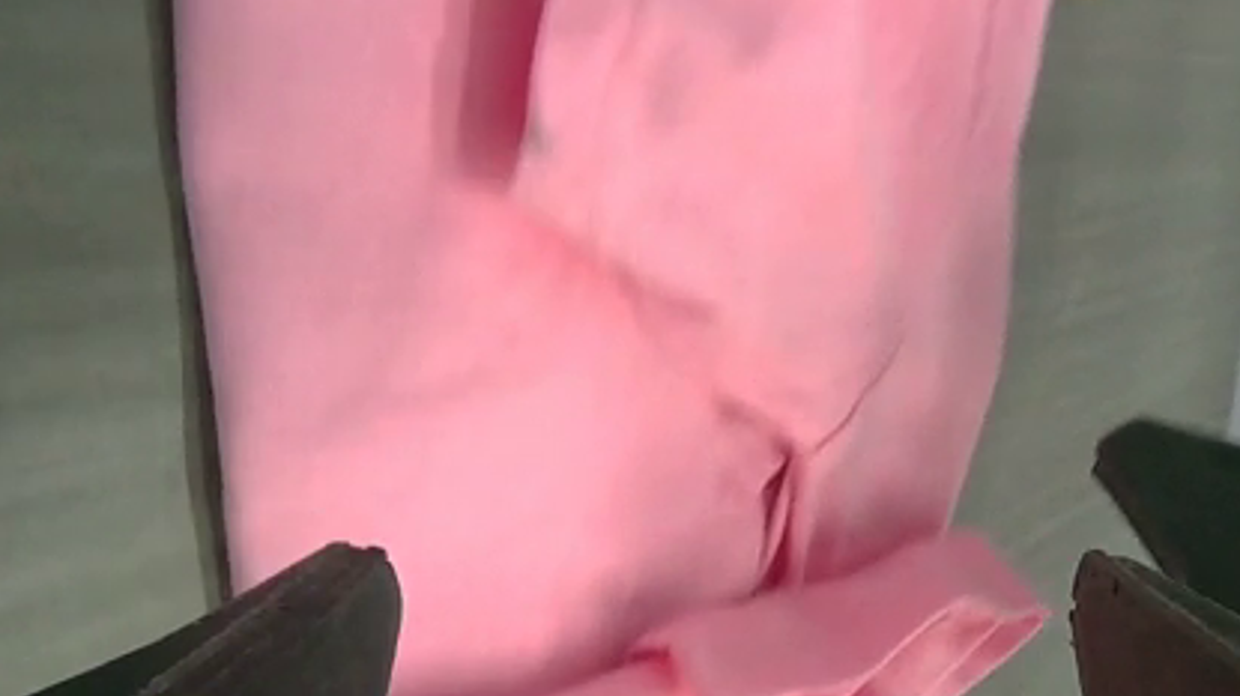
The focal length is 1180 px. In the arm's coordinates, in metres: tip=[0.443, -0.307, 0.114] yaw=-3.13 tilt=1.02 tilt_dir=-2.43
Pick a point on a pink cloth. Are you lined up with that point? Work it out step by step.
Pink cloth: pixel (614, 22)
Spot straight below the gripper: (332, 438)
Offset right in the picture ~ 0.055 m
Offset up in the picture ~ 0.069 m
Picture right, in the arm's axes = (cos(yaw), sin(yaw)) = (cos(-3.13), sin(-3.13)) = (-1.000, -0.012)
Picture up, in the arm's axes = (-sin(yaw), cos(yaw)) = (0.012, -1.000)
Move = offset right * picture right + offset up * picture up = 0.055 * (-1.000, -0.012) + 0.069 * (0.012, -1.000) = (-0.054, -0.070) m
New position = tip + move = (0.443, -0.307) + (-0.054, -0.070) = (0.389, -0.377) m
Distance to move = sqrt((-0.054)**2 + (-0.070)**2) = 0.088 m
Lined up (within 0.02 m)? 0.088 >= 0.02, so no
